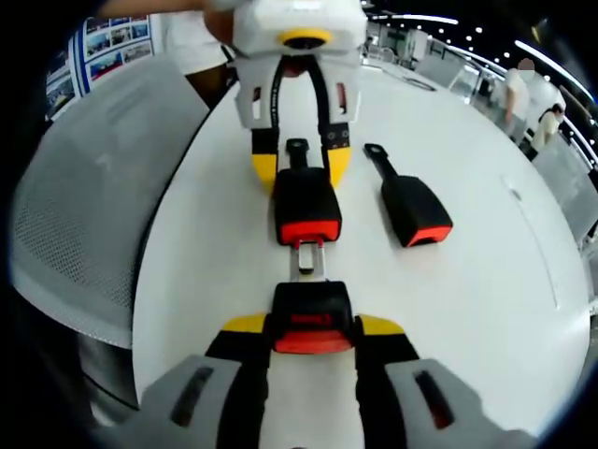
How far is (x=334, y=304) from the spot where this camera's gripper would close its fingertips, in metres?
0.026

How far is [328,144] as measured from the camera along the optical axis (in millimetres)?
155

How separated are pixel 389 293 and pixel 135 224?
26.7 centimetres

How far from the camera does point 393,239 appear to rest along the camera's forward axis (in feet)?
0.538

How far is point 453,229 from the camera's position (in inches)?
6.76

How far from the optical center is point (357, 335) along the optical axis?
90 mm

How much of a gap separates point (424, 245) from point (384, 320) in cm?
10.2

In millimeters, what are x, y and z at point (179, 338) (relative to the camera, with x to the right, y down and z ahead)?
(-96, 84, 113)

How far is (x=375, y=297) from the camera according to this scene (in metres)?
0.136

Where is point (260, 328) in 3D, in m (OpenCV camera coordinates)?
(-0.022, 0.049, 0.086)

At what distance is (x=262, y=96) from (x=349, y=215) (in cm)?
12.8

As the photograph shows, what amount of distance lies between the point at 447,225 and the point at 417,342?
0.099m

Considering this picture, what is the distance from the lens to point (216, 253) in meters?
0.154

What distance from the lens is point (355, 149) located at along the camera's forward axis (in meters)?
0.239

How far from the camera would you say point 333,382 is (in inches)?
4.03

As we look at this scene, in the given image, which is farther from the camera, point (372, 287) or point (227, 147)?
point (227, 147)

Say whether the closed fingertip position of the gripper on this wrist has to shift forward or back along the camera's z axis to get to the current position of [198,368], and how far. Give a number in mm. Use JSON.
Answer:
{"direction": "back", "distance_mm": 75}

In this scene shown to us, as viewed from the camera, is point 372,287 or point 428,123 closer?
point 372,287

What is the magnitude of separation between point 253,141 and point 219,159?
0.345 ft

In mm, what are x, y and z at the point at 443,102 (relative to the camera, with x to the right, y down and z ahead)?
(521, -477, 492)

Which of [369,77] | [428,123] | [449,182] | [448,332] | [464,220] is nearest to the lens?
[448,332]

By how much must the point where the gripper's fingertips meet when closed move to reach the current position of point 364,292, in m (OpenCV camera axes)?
(0.041, -0.014, 0.013)

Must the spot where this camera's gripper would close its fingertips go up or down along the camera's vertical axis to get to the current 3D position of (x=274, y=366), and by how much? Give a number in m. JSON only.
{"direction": "down", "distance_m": 0.030}

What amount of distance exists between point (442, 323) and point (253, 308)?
15.2 cm

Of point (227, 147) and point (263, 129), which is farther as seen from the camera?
point (227, 147)

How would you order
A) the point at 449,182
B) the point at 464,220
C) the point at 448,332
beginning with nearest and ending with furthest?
the point at 448,332 < the point at 464,220 < the point at 449,182

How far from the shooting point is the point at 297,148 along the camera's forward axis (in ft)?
0.738
